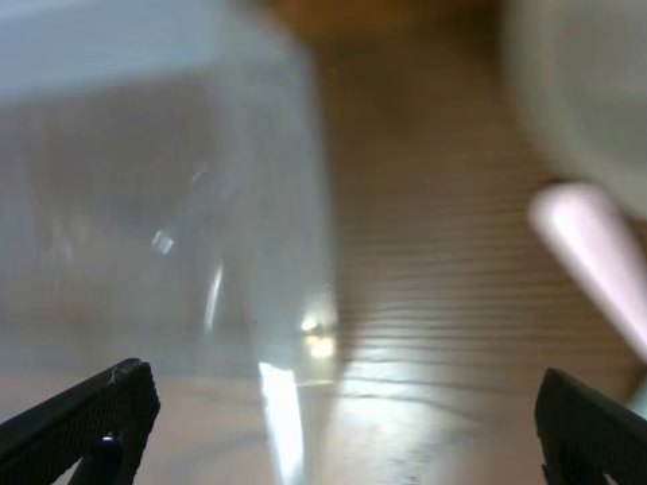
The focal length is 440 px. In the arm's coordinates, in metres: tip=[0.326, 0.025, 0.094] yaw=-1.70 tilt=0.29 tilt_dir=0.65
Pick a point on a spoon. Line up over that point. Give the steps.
Spoon: pixel (576, 217)
Where the gripper would land: (389, 267)
Offset right in the picture ≈ 0.073 m
Offset up in the picture ≈ 0.026 m
Picture right, in the arm's axes = (cos(yaw), sin(yaw)) = (cos(-1.70), sin(-1.70)) = (-0.129, -0.992)
Picture up, in the arm's axes = (-sin(yaw), cos(yaw)) = (0.992, -0.129)
Move = offset right × picture right + offset up × picture up = 0.073 × (-0.129, -0.992) + 0.026 × (0.992, -0.129) = (0.016, -0.076) m
New position = tip + move = (0.326, 0.025) + (0.016, -0.076) = (0.342, -0.051) m
Length of the move = √(0.016² + (-0.076)²) = 0.078 m
Already lined up (within 0.02 m)? 0.078 ≥ 0.02, so no
